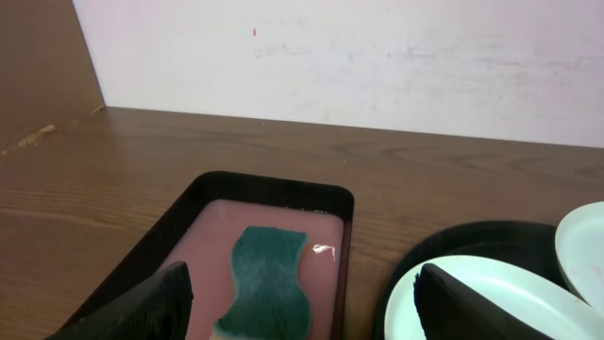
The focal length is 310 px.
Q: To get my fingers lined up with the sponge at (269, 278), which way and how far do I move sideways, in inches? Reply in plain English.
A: Relative to the jaws, the side-to-side position of the sponge at (269, 278) is 1.1 in left.
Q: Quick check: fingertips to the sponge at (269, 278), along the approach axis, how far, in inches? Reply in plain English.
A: Measured along the approach axis, the fingertips are short of the sponge at (269, 278) by 4.8 in.
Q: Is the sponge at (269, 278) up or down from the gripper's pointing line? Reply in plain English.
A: In the gripper's own frame, pointing straight at the sponge at (269, 278) requires the gripper to move down.
